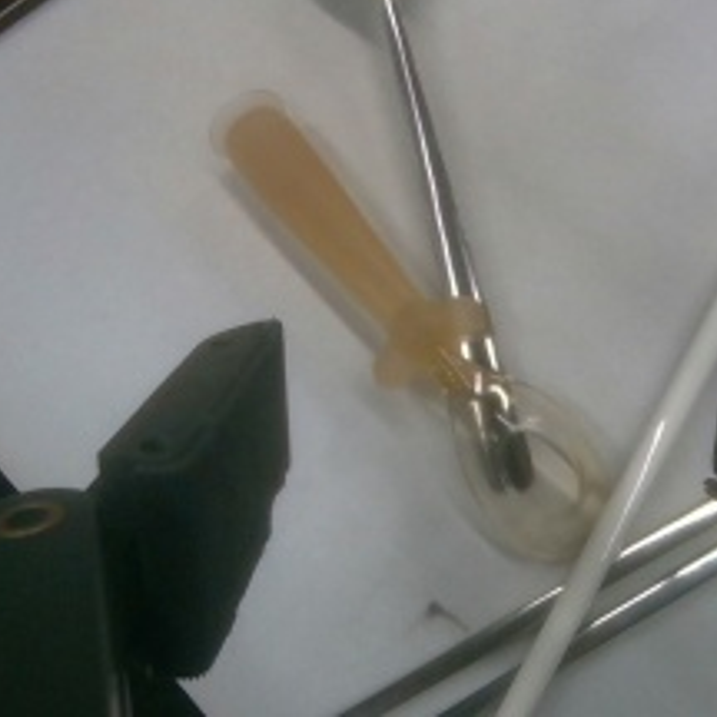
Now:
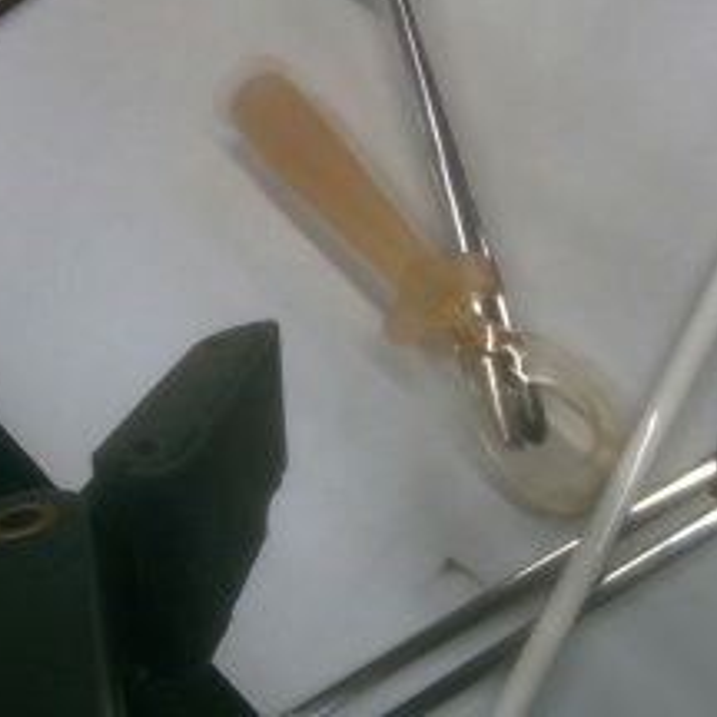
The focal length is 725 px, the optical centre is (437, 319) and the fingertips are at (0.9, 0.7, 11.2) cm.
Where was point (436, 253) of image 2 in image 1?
[426, 297]
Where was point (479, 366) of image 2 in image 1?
[467, 410]
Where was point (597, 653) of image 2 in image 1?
[580, 699]
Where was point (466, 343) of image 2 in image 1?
[454, 388]
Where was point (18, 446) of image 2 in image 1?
[4, 473]
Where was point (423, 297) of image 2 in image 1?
[412, 340]
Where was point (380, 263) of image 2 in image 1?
[370, 304]
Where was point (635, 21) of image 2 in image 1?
[633, 59]
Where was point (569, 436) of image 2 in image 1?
[555, 483]
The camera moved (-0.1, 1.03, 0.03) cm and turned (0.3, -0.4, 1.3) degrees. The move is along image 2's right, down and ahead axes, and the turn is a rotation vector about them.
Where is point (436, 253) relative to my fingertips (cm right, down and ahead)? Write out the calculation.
Same point in image 1: (426, 297)
Lens distortion: small
Corrected for the turn = (426, 297) rotated by (-0.3, 0.4, -1.3) degrees = (431, 301)
Disparity in y = 301 - 253 = 48 px
Pixels from centre = 301 - 319 = -18 px
Depth = (focal length * move down - pixels from centre * move ahead) / disparity = (725 * 1.03 - (-18) * 0.03) / 48 = (746.75 - (-0.54)) / 48 = 747.29 / 48 = 15.6 cm
Right of the camera = (x - centre x) * depth / focal length = (436 - 437) * 15.6 / 725 = 0.0 cm
Down from the camera = (y - centre y) * depth / focal length = (253 - 319) * 15.6 / 725 = -1.4 cm
Offset = (right, down, depth) - fingertips = (0.0, -1.4, 15.6) - (0.9, 0.7, 11.2) = (-0.9, -2.1, 4.4) cm
Between the fingers? no
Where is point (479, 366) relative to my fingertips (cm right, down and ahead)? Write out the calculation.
Same point in image 1: (467, 410)
Lens distortion: small
Corrected for the turn = (467, 410) rotated by (-0.3, 0.4, -1.3) degrees = (474, 413)
Disparity in y = 413 - 366 = 47 px
Pixels from centre = 413 - 319 = 94 px
Depth = (focal length * move down - pixels from centre * move ahead) / disparity = (725 * 1.03 - 94 * 0.03) / 47 = (746.75 - 2.82) / 47 = 743.93 / 47 = 15.8 cm
Right of the camera = (x - centre x) * depth / focal length = (479 - 437) * 15.8 / 725 = 0.9 cm
Down from the camera = (y - centre y) * depth / focal length = (366 - 319) * 15.8 / 725 = 1.0 cm
Offset = (right, down, depth) - fingertips = (0.9, 1.0, 15.8) - (0.9, 0.7, 11.2) = (0.0, 0.3, 4.6) cm
Between the fingers? no
